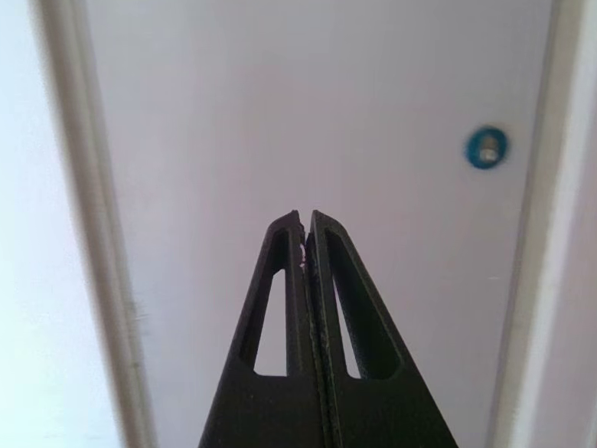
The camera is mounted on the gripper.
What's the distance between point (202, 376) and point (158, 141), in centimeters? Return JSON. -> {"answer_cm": 34.1}
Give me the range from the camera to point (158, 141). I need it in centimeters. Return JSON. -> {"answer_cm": 59.3}
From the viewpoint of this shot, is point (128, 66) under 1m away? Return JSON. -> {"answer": true}
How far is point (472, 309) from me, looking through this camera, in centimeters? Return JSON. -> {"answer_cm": 66.4}
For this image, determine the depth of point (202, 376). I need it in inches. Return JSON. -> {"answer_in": 27.8}
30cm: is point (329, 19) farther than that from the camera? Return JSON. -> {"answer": true}
